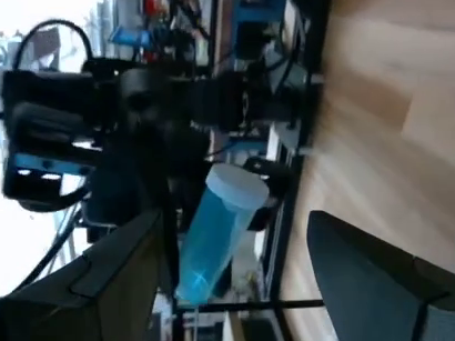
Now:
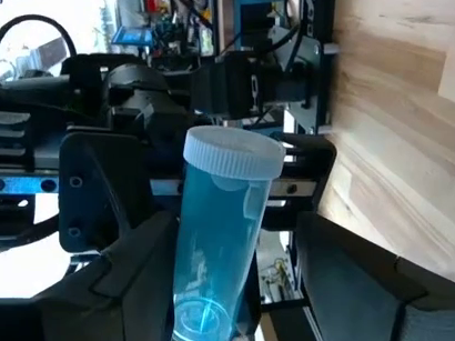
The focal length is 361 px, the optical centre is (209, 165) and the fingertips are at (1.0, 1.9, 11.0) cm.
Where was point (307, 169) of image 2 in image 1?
[275, 189]
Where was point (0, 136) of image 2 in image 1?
[56, 128]
